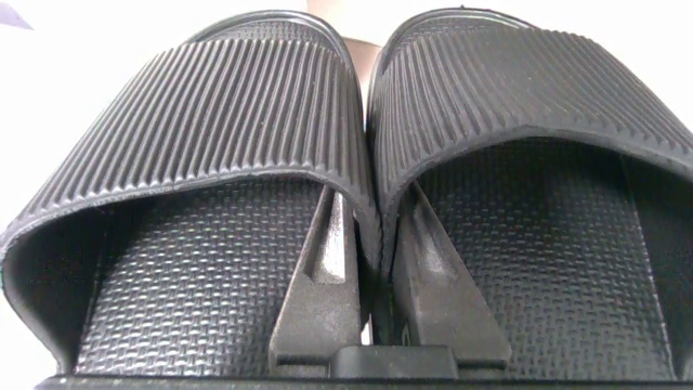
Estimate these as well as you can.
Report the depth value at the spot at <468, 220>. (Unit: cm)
11.3
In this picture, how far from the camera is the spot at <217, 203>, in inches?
4.5
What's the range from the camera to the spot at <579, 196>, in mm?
116
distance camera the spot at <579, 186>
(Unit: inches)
4.6
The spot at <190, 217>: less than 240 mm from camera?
Yes.
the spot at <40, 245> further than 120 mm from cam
No.
